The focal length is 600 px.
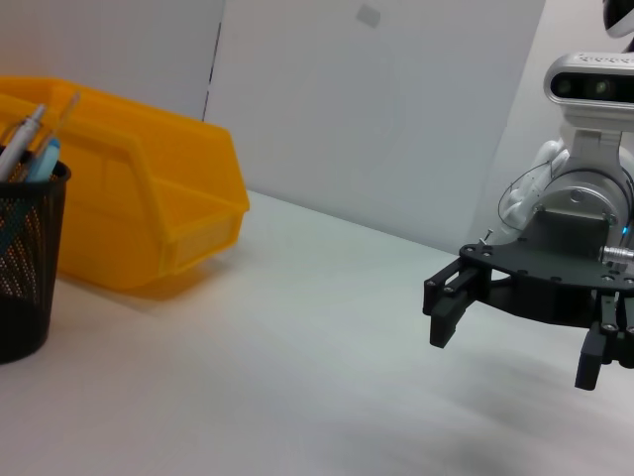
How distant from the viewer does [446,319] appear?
0.296 meters

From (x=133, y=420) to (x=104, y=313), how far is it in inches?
4.74

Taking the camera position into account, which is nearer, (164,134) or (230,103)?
(164,134)

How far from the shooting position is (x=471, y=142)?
78.6 cm

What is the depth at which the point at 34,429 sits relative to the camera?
11.47 inches

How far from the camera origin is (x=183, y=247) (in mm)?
436

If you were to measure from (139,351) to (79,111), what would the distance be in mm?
275

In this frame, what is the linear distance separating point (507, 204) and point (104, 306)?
1847 millimetres

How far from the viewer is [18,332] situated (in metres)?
0.335

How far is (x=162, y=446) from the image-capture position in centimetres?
30.2

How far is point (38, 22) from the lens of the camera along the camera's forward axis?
54.7 cm

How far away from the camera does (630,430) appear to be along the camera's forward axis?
440 mm

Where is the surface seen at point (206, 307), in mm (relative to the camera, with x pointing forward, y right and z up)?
(463, -80, -52)

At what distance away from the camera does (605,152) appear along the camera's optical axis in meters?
0.364

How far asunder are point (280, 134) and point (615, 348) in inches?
24.82

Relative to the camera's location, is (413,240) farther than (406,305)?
Yes

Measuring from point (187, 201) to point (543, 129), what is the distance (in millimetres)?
2246

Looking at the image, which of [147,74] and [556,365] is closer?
[556,365]

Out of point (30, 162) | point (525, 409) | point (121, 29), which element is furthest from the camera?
point (121, 29)

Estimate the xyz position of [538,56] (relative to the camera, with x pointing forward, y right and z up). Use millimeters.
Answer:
(2412, 901, 731)

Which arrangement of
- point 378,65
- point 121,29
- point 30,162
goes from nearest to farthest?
point 30,162
point 121,29
point 378,65

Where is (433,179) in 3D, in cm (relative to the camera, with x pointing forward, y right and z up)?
(80.8, 16.4, 8.1)

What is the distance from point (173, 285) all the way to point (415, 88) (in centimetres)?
44.9
